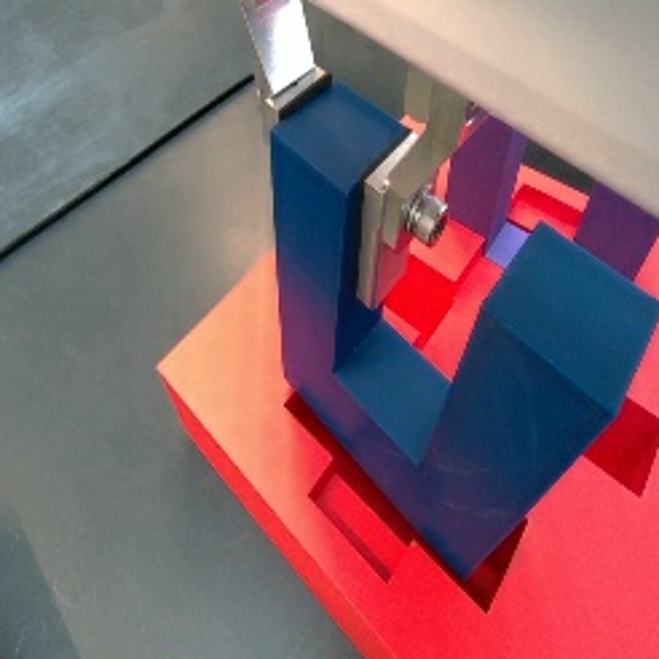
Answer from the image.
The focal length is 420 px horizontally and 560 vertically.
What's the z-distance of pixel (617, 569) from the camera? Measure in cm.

Approximately 15.6cm.

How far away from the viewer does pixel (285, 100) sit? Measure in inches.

Approximately 5.2in.

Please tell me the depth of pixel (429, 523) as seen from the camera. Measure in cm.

Approximately 16.8cm.

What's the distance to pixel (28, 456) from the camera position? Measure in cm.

Approximately 25.0cm.

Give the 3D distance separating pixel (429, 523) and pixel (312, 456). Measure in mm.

Approximately 53mm.

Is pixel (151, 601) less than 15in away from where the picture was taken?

Yes.

